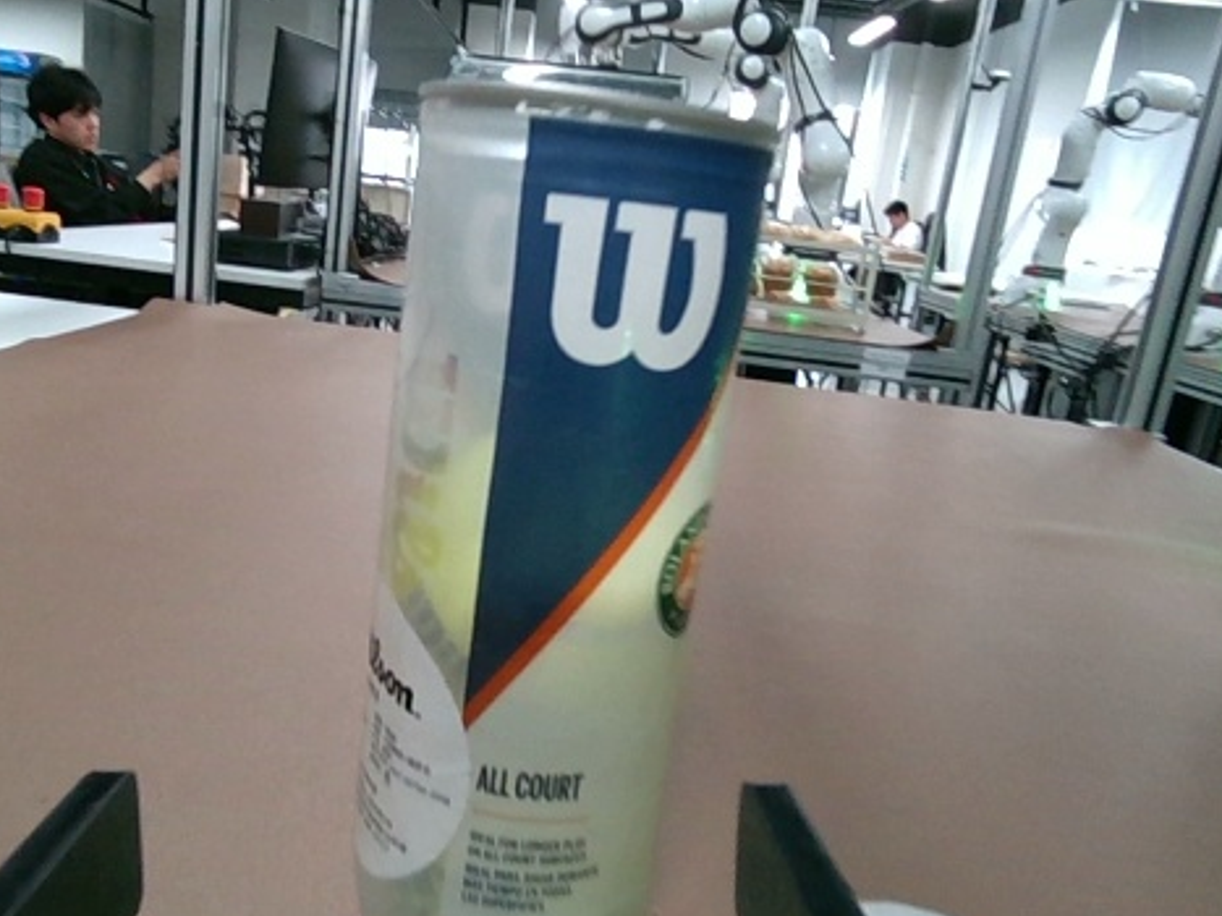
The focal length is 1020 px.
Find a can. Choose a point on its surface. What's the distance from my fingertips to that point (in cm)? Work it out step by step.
Where the fingertips would meet: pixel (439, 837), depth: about 16.4 cm
Can: pixel (548, 548), depth: about 20.0 cm
Forward = object depth - fingertip depth = 20.0 - 16.4 = 3.6 cm
Right of the fingertips: about 1.9 cm
Down from the fingertips: about -4.4 cm
Distance = sqrt(forward^2 + right^2 + down^2) = sqrt(3.6^2 + 1.9^2 + (-4.4)^2) = 6.0 cm
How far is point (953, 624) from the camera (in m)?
0.532
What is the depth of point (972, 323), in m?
1.834
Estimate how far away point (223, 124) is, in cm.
124.1
